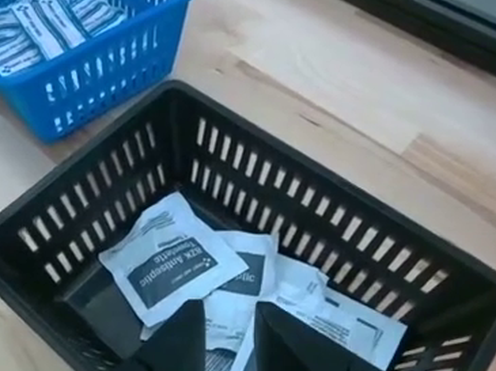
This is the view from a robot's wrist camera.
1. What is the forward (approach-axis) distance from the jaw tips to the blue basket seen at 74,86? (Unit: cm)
13 cm.
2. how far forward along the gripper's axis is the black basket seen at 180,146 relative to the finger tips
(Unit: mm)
111 mm.
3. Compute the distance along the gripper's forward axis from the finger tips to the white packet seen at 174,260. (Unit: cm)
8 cm.
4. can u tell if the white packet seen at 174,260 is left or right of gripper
Left.
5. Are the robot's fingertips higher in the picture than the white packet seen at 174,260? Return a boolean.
False.
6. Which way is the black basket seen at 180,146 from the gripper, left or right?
Left.
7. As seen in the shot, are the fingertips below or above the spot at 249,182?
Below.
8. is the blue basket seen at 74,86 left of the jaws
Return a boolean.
True
